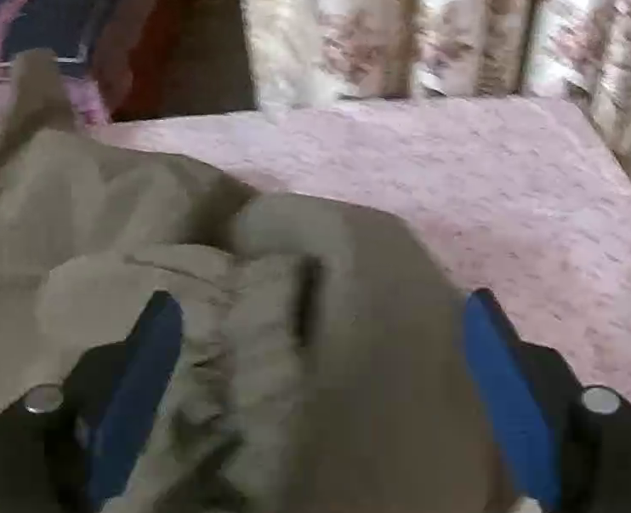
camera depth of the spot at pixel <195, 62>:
184 cm
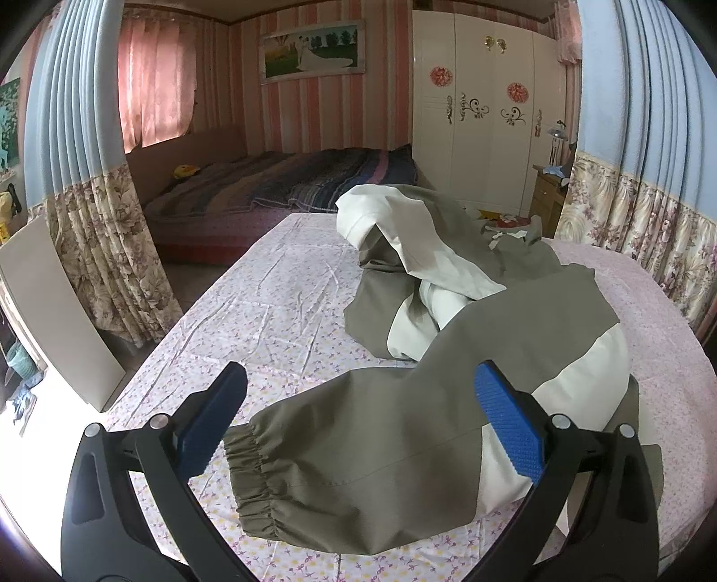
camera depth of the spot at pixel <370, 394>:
21 cm
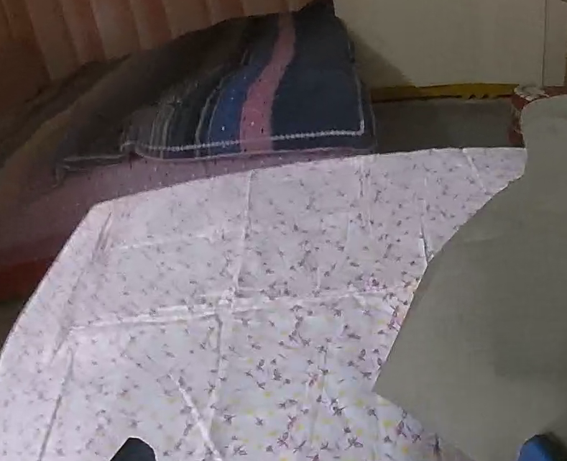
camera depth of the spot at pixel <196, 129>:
120 cm
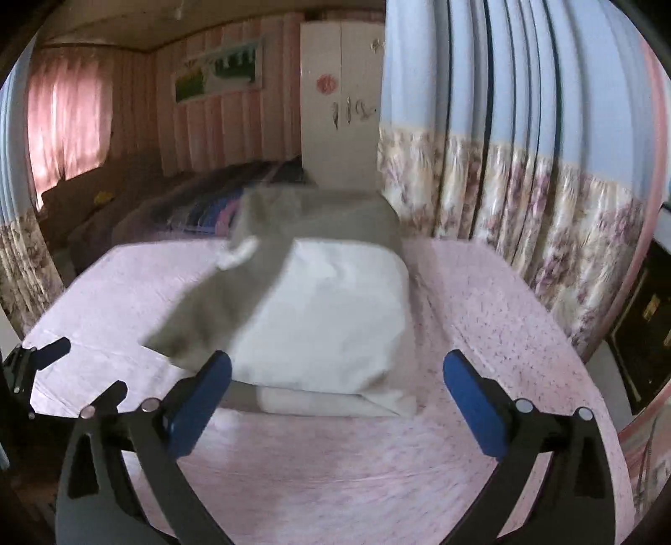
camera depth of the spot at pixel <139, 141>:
236 cm
